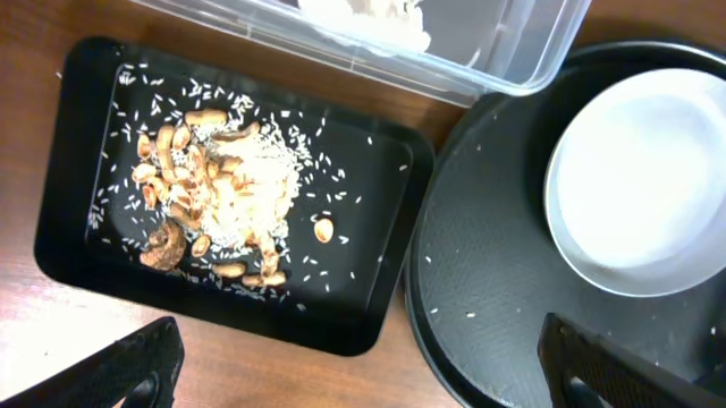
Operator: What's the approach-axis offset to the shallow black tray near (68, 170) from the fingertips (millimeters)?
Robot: Around 189 millimeters
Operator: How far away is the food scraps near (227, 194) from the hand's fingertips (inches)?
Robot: Around 9.3 inches
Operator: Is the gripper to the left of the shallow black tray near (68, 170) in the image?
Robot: No
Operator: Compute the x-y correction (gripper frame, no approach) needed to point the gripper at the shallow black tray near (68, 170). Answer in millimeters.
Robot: Left 224 millimeters, then down 26 millimeters
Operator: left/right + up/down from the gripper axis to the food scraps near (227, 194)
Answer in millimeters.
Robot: Left 111 millimeters, then down 53 millimeters
